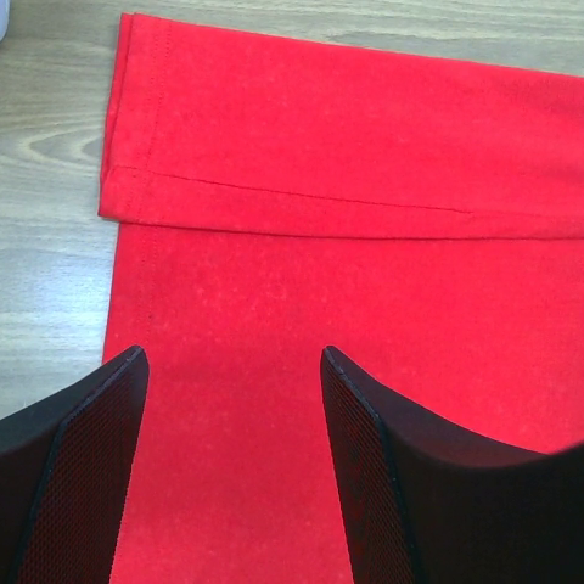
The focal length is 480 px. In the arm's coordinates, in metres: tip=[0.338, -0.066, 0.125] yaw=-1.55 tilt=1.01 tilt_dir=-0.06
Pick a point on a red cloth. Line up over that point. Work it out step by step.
Red cloth: at (416, 213)
Where the gripper would land: (212, 358)
Gap right in the picture ≈ 0.116 m
Gap up in the picture ≈ 0.083 m
Picture right, in the arm's axes = (cos(yaw), sin(yaw)) = (cos(-1.55), sin(-1.55)) = (0.021, -1.000)
Picture up, in the arm's axes = (-sin(yaw), cos(yaw)) = (1.000, 0.021)
Move = gap right · picture right + gap up · picture up = 0.116 · (0.021, -1.000) + 0.083 · (1.000, 0.021) = (0.085, -0.114) m
New position = tip + move = (0.338, -0.066) + (0.085, -0.114) = (0.423, -0.180) m
Distance to move = √(0.085² + (-0.114)²) = 0.142 m
Lined up already (within 0.02 m)? 0.142 ≥ 0.02, so no
